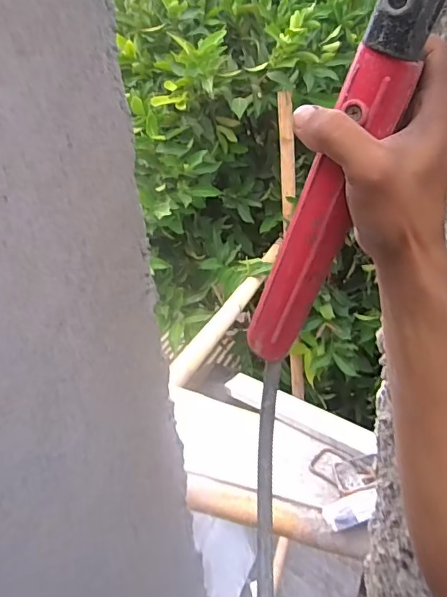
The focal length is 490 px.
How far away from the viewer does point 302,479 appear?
1.307 meters

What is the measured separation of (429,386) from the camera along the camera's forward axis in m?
0.297

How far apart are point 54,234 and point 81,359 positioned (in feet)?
0.349

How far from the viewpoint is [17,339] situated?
0.337 metres

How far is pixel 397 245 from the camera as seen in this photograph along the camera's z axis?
10.06 inches

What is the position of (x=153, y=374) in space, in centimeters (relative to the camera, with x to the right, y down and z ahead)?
(-6.6, 6.3, 51.5)

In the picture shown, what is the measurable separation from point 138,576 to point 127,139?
44.3 centimetres

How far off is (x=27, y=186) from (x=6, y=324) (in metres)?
0.086

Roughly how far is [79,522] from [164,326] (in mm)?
2092

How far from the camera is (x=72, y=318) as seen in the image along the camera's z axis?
38.5 centimetres

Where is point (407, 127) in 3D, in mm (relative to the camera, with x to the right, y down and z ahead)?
(100, -94, 244)

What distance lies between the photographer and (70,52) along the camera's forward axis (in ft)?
1.031

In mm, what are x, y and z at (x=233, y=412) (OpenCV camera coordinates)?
(38, 292, 1515)

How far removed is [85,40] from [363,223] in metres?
0.235

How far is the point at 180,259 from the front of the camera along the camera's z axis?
112.98 inches

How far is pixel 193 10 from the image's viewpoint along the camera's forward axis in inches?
95.20

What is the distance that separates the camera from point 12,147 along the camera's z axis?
29.4 centimetres
